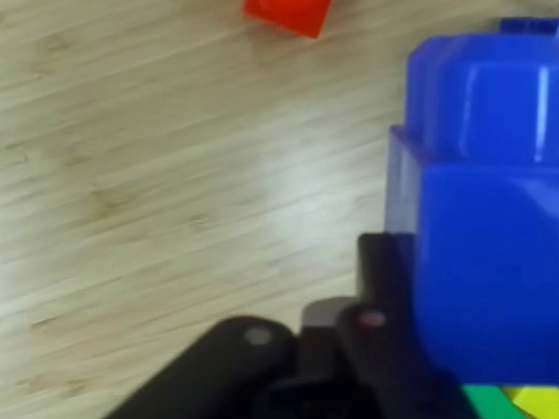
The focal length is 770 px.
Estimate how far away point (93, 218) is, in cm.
34.4
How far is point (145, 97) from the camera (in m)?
0.335
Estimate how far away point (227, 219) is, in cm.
35.1
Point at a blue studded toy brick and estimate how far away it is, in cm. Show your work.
Position in the image: (501, 198)
Opposite edges: (494, 384), (505, 33)
Size in the image = √((505 − 494)² + (384 − 33)²) = 351 px
Physical size ≈ 6.0 cm
Distance = focal length × physical size ÷ size in the image = 770 × 6.0 ÷ 351 = 13.2 cm
